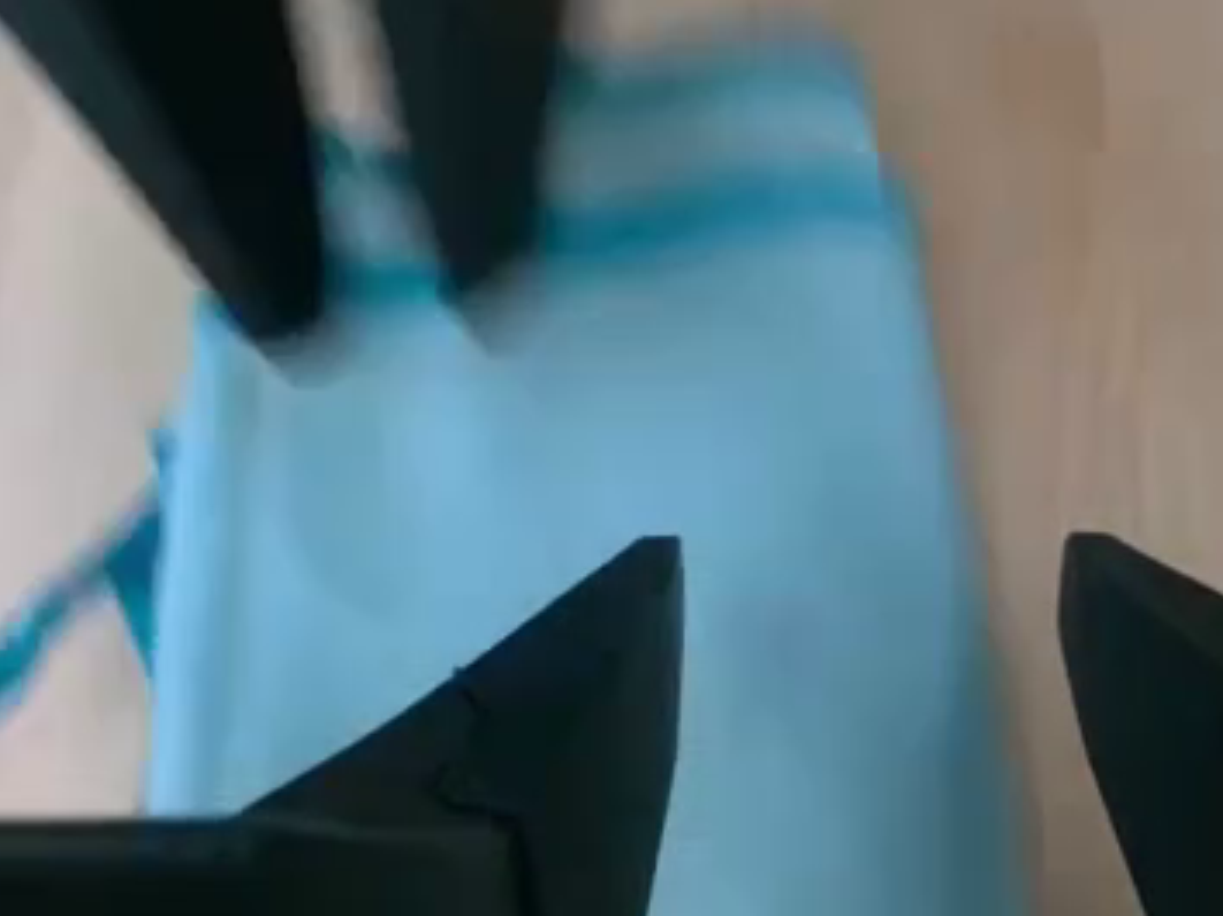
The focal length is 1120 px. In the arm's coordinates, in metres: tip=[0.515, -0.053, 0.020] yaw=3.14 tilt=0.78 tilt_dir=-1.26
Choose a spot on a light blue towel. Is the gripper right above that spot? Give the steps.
Light blue towel: at (685, 388)
Where the gripper would land: (915, 626)
Error right in the picture ~ -0.029 m
Error up in the picture ~ 0.032 m
Picture right, in the arm's axes = (cos(yaw), sin(yaw)) = (cos(3.14), sin(3.14)) = (-1.000, 0.002)
Picture up, in the arm's axes = (-sin(yaw), cos(yaw)) = (-0.002, -1.000)
Move = error right * picture right + error up * picture up = -0.029 * (-1.000, 0.002) + 0.032 * (-0.002, -1.000) = (0.029, -0.032) m
Goal = tip + move = (0.515, -0.053) + (0.029, -0.032) = (0.544, -0.085) m
Length of the move = sqrt(0.029**2 + (-0.032)**2) = 0.043 m
Lined up (within 0.02 m)? 0.043 >= 0.02, so no
